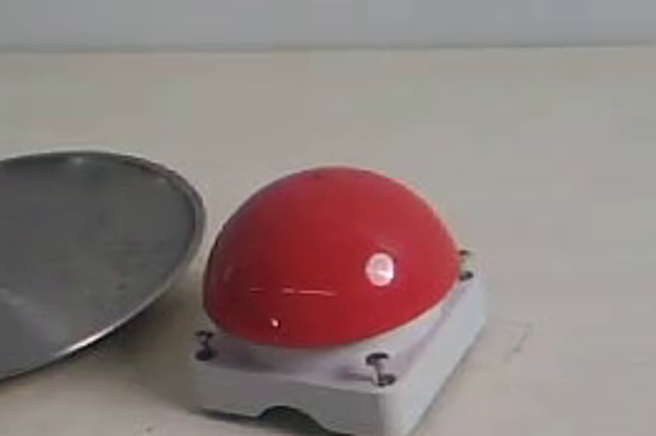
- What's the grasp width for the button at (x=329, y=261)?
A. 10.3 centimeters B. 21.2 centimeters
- A
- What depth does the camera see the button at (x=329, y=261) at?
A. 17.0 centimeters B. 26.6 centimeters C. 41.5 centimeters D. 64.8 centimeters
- C
